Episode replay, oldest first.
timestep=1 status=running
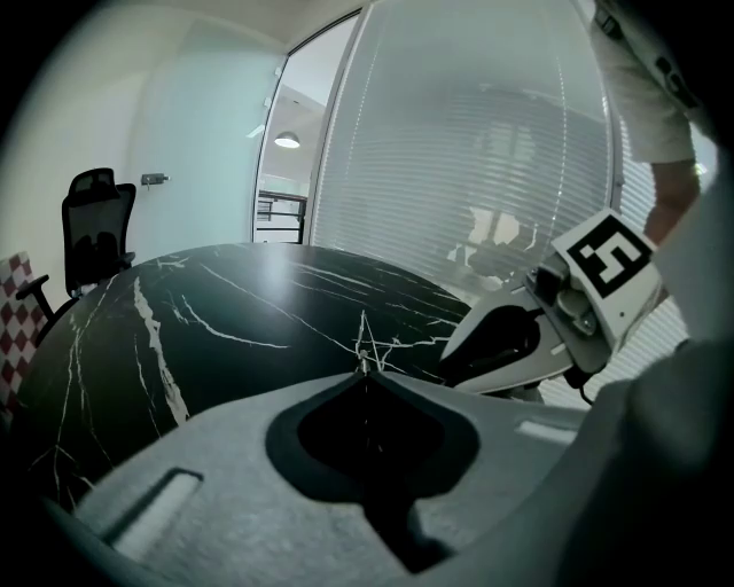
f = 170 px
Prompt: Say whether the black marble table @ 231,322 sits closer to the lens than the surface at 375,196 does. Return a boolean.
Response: true

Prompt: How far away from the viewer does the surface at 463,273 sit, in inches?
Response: 19.6

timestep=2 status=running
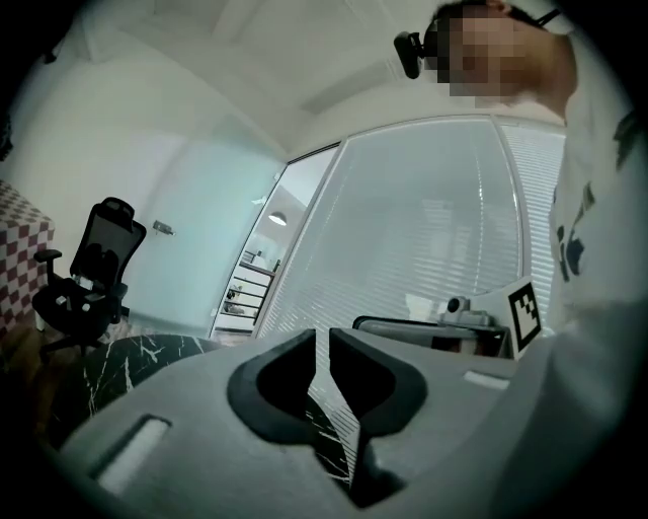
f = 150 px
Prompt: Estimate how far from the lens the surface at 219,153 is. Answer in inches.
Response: 49.2

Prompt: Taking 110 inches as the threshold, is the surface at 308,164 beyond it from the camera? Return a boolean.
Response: false

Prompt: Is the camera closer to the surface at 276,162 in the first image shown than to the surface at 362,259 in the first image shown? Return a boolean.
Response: false

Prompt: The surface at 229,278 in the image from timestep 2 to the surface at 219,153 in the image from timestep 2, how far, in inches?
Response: 55.1

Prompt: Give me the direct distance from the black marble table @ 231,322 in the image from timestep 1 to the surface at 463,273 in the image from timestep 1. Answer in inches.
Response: 22.6

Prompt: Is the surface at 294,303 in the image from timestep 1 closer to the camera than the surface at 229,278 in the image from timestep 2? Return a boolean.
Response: true

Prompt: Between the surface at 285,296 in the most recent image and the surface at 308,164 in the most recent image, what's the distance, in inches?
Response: 62.0

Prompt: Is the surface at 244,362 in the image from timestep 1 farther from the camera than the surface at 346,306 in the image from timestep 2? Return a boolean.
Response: false

